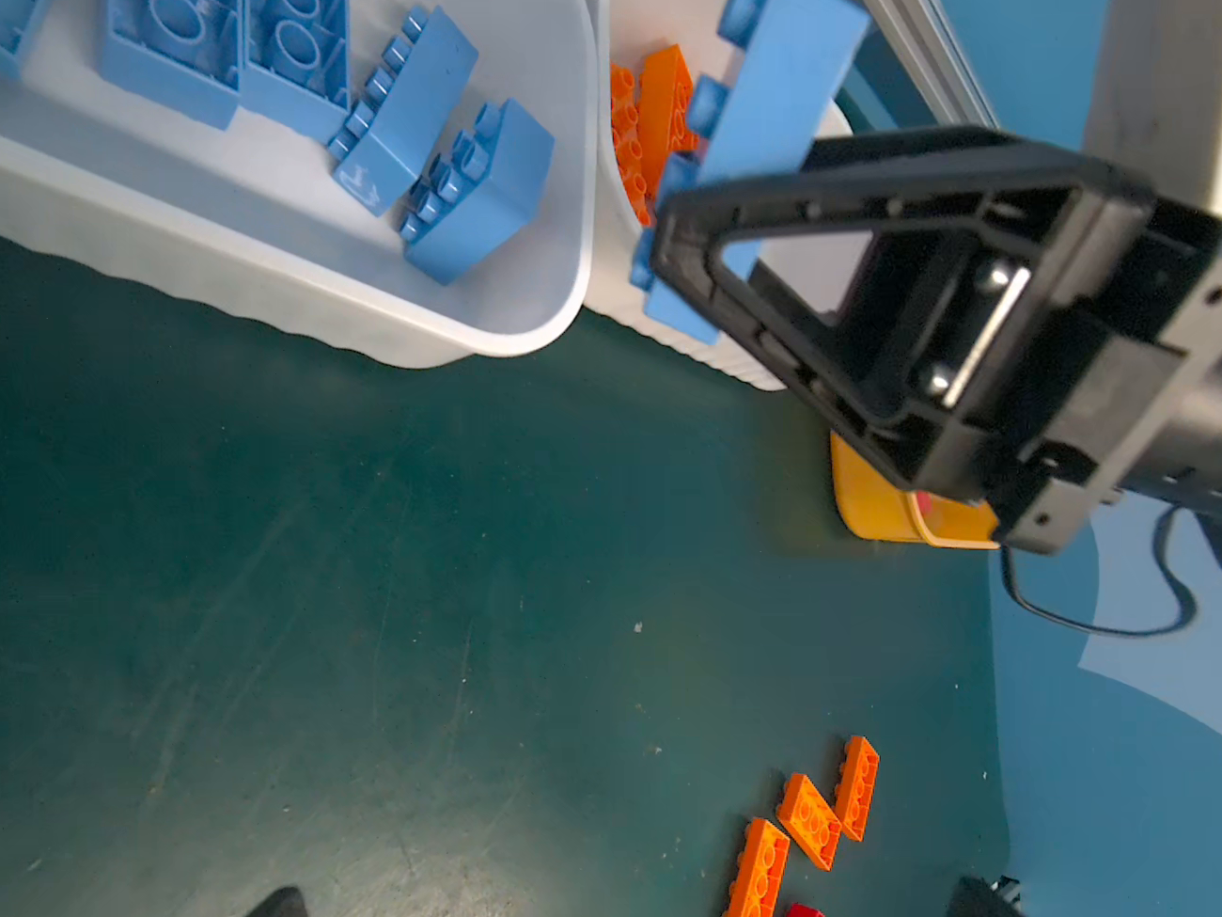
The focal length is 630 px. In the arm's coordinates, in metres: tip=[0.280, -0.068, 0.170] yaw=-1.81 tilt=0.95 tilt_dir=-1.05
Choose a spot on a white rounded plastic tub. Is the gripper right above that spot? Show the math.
White rounded plastic tub: at (72, 199)
Going straight down, the gripper lands at: (285, 738)
Error right in the image ≈ -0.067 m
Error up in the image ≈ 0.118 m
Image right, in the arm's axes = (cos(yaw), sin(yaw)) = (cos(-1.81), sin(-1.81)) = (-0.237, -0.972)
Image up, in the arm's axes = (-sin(yaw), cos(yaw)) = (0.972, -0.237)
Move = error right × image right + error up × image up = -0.067 × (-0.237, -0.972) + 0.118 × (0.972, -0.237) = (0.131, 0.037) m
New position = tip + move = (0.280, -0.068) + (0.131, 0.037) = (0.411, -0.031) m
Distance to move = √(0.131² + 0.037²) = 0.136 m
Lined up (within 0.02 m)? 0.136 ≥ 0.02, so no
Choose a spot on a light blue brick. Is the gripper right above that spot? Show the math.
Light blue brick: at (474, 199)
Going straight down, the gripper lands at: (285, 738)
Error right in the image ≈ 0.032 m
Error up in the image ≈ 0.166 m
Image right, in the arm's axes = (cos(yaw), sin(yaw)) = (cos(-1.81), sin(-1.81)) = (-0.237, -0.972)
Image up, in the arm's axes = (-sin(yaw), cos(yaw)) = (0.972, -0.237)
Move = error right × image right + error up × image up = 0.032 × (-0.237, -0.972) + 0.166 × (0.972, -0.237) = (0.154, -0.070) m
New position = tip + move = (0.280, -0.068) + (0.154, -0.070) = (0.434, -0.138) m
Distance to move = √(0.154² + (-0.070)²) = 0.169 m
Lined up (within 0.02 m)? 0.169 ≥ 0.02, so no
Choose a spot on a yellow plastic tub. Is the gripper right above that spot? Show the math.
Yellow plastic tub: at (881, 513)
Going straight down, the gripper lands at: (285, 738)
Error right in the image ≈ 0.388 m
Error up in the image ≈ 0.103 m
Image right, in the arm's axes = (cos(yaw), sin(yaw)) = (cos(-1.81), sin(-1.81)) = (-0.237, -0.972)
Image up, in the arm's axes = (-sin(yaw), cos(yaw)) = (0.972, -0.237)
Move = error right × image right + error up × image up = 0.388 × (-0.237, -0.972) + 0.103 × (0.972, -0.237) = (0.008, -0.402) m
New position = tip + move = (0.280, -0.068) + (0.008, -0.402) = (0.288, -0.470) m
Distance to move = √(0.008² + (-0.402)²) = 0.402 m
Lined up (within 0.02 m)? 0.402 ≥ 0.02, so no
